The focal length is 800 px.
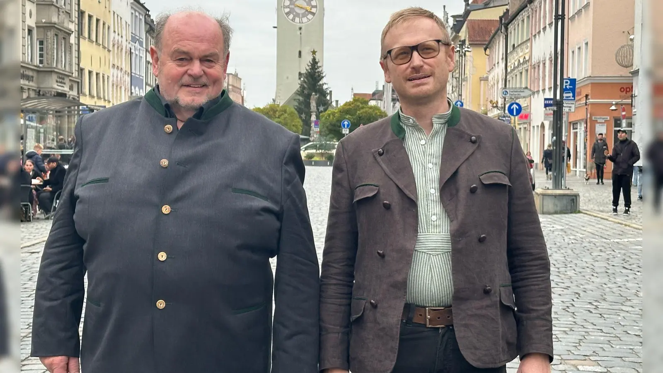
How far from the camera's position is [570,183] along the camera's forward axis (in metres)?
34.7

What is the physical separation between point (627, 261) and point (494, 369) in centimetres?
997

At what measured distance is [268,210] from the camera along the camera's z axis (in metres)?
2.88

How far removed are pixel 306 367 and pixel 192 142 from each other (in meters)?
0.92

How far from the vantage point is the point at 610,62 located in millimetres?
40250

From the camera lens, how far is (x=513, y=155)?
2834 millimetres

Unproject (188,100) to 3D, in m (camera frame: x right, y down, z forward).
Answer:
(-0.52, -0.31, 2.92)

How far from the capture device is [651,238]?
23.0 inches

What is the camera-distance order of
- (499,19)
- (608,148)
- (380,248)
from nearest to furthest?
1. (380,248)
2. (608,148)
3. (499,19)

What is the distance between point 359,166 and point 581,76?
42.4 m

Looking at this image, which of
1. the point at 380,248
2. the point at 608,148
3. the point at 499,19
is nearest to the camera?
the point at 380,248

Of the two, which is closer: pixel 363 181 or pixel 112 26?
pixel 363 181

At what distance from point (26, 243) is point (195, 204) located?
1232 cm

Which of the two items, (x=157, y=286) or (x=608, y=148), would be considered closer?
(x=157, y=286)

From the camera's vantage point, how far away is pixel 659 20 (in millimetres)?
542

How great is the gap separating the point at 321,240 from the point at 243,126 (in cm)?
1129

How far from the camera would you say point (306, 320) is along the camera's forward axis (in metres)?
2.93

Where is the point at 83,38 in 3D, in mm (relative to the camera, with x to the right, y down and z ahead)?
(-18127, -10828, 58719)

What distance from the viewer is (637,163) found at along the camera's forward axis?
896 inches

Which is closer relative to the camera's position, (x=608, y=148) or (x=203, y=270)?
(x=203, y=270)

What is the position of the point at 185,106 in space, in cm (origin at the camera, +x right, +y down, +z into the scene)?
(-53, -29, 292)

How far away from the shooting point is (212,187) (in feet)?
9.38

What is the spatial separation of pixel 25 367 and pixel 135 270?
369cm
